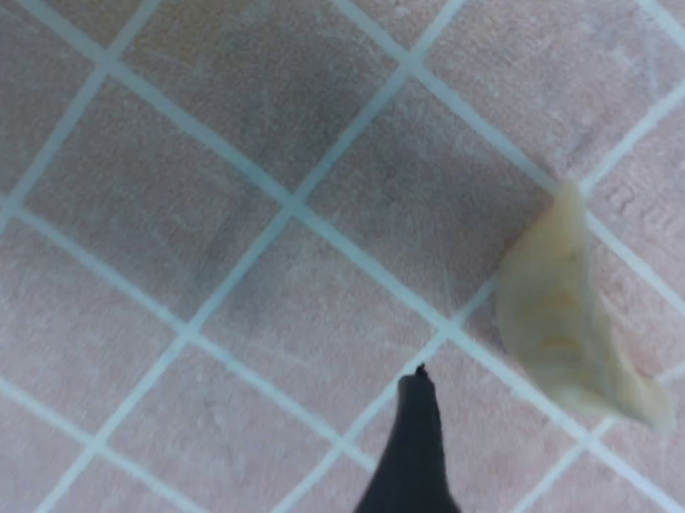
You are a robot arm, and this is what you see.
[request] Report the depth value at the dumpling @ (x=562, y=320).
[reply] 15.7 centimetres
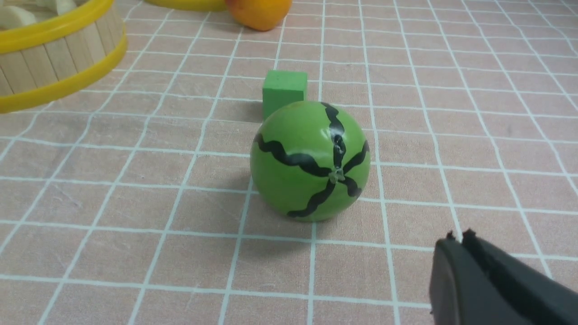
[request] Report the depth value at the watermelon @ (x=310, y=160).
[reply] 22.8 centimetres
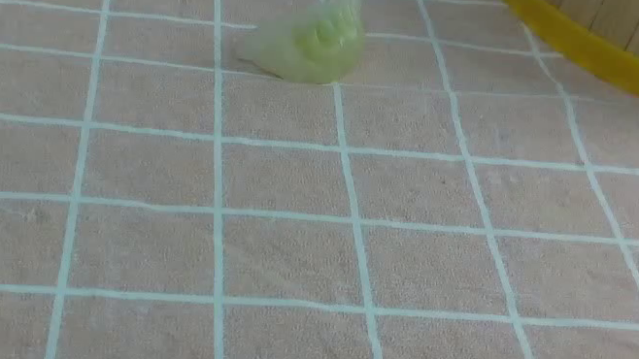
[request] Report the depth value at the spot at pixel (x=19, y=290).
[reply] 25.9 centimetres
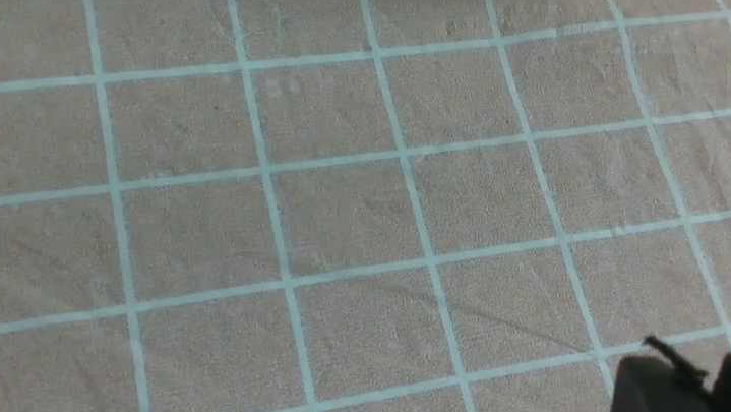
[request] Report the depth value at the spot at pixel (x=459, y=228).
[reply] 31.4 centimetres
